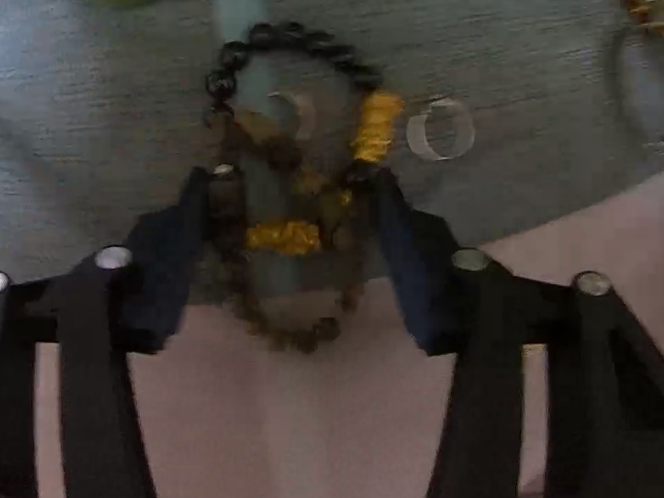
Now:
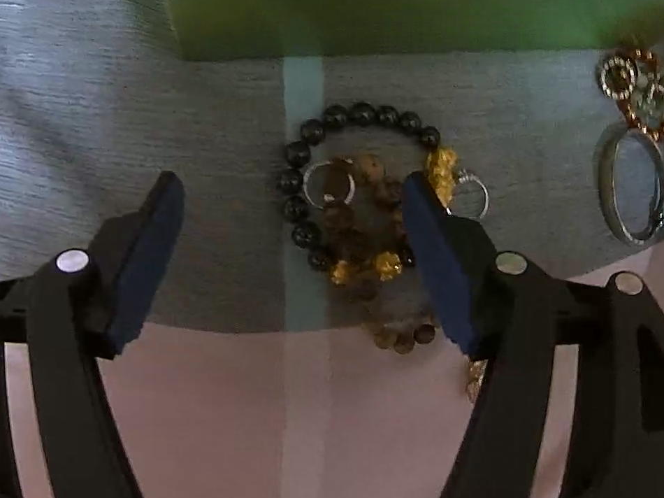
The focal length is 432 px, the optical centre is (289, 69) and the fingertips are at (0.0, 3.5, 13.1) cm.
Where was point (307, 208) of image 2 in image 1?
[254, 155]
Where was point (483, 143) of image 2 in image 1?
[464, 57]
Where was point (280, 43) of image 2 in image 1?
out of view
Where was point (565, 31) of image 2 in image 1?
out of view
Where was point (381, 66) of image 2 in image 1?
out of view
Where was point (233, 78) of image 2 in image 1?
[161, 21]
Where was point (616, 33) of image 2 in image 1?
out of view
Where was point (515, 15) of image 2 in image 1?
out of view
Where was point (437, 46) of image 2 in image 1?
out of view
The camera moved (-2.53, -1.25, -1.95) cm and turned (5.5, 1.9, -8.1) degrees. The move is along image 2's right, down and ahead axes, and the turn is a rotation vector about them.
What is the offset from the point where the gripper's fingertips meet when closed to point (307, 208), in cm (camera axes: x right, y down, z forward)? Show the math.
Match in image 1: (254, 155)
Lens distortion: small
Corrected for the turn = (254, 155) rotated by (-5.5, -1.9, 8.1) degrees = (223, 192)
Shift in x = 223 − 307 = -84 px
Pixels from centre = 223 − 289 = -66 px
Depth = (focal length × move right − pixels from centre × move ahead) ÷ shift = (432 × (-2.53) − (-66) × (-1.95)) ÷ (-84) = (-1092.96 − 128.7) ÷ (-84) = -1221.66 ÷ (-84) = 14.5 cm
Right of the camera = (x − centre x) × depth ÷ focal length = (307 − 289) × 14.5 ÷ 432 = 0.6 cm
Down from the camera = (y − centre y) × depth ÷ focal length = (208 − 69) × 14.5 ÷ 432 = 4.7 cm
From the fingertips = (right, down, depth) − fingertips = (0.6, 4.7, 14.5) − (0.0, 3.5, 13.1) = (0.6, 1.2, 1.4) cm
Between the fingers? maybe
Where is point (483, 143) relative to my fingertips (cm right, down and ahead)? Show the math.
Match in image 1: (464, 57)
Lens distortion: too large to triangulate
Depth ≈ 16.5 cm
Right of the camera ≈ 8.1 cm
Down from the camera ≈ 3.1 cm
From the fingertips = (right, down, depth) − fingertips = (8.1, 3.1, 16.5) − (0.0, 3.5, 13.1) = (8.1, -0.4, 3.4) cm
Between the fingers? no
